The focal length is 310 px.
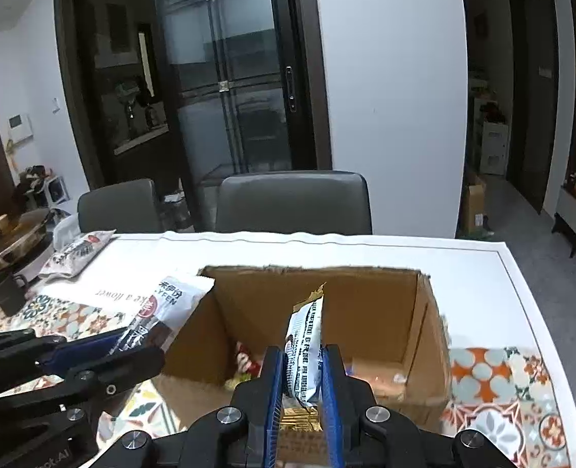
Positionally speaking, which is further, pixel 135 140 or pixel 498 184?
pixel 498 184

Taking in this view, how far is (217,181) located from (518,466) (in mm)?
1733

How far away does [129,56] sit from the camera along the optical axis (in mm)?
2305

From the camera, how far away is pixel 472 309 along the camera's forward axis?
0.418 metres

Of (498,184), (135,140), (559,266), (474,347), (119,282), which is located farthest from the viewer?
(498,184)

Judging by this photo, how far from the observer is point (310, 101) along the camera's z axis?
1274mm

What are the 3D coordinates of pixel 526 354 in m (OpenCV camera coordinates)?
(0.334, 0.158, 0.321)

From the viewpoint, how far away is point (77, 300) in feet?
1.901

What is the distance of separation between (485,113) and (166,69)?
315.1 cm

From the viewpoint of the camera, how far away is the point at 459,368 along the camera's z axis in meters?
0.333

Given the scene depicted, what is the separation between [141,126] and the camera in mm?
2880

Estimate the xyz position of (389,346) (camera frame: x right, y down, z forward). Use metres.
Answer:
(0.119, 0.131, 0.338)

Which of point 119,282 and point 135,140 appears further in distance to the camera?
point 135,140

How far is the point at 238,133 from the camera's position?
60.41 inches

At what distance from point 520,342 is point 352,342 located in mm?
261

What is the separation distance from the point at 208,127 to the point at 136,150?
3.167 ft

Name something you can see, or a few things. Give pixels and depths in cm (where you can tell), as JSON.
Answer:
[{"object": "open cardboard box", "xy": [403, 322], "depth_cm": 31.6}, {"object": "pot", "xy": [7, 246]}, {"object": "snack pouch", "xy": [75, 253], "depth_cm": 67.8}, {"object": "table", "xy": [521, 296], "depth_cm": 42.0}]

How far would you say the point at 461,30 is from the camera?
92.8 centimetres
